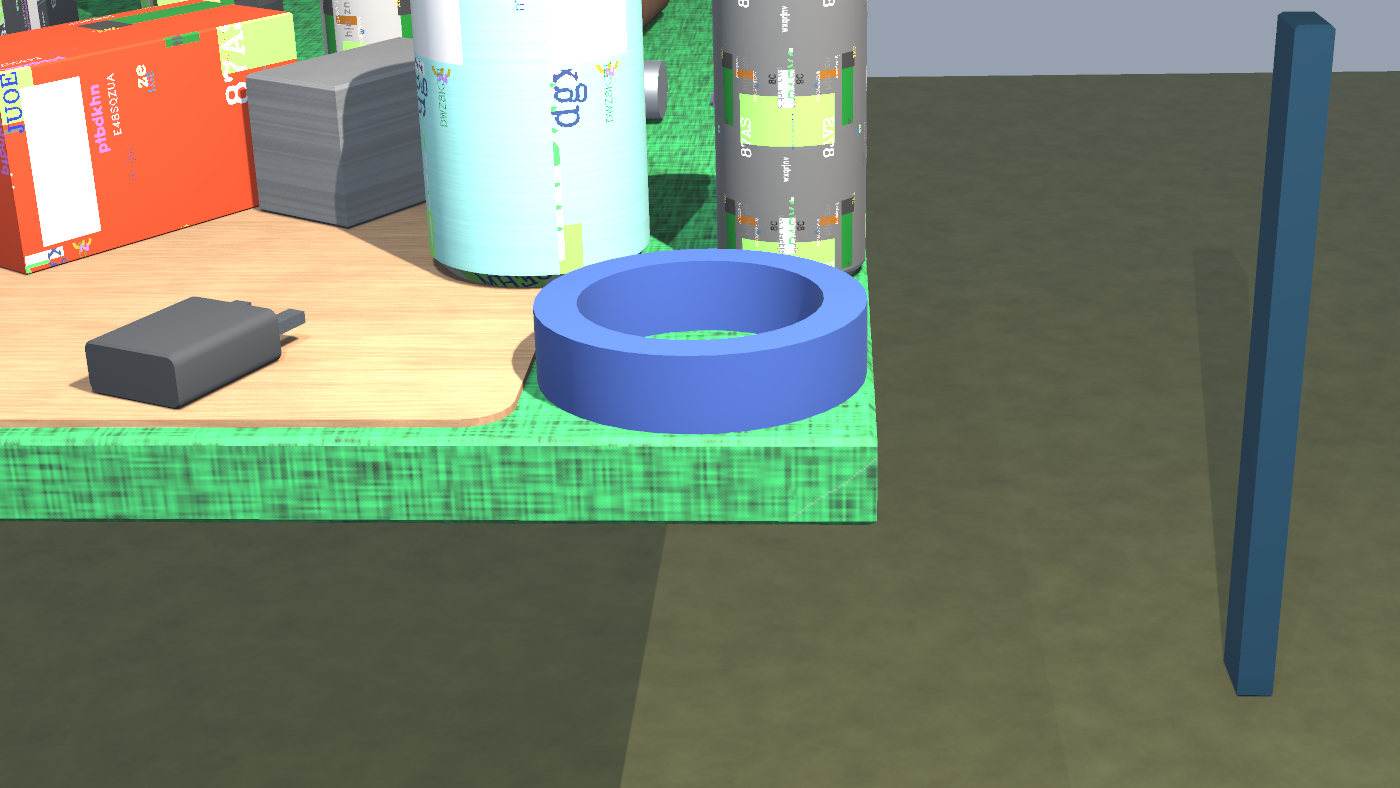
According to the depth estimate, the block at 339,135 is 74 centimetres from the camera.
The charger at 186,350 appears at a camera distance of 58 centimetres.
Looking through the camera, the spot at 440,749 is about 213 centimetres away.
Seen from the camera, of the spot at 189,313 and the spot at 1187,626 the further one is the spot at 1187,626.
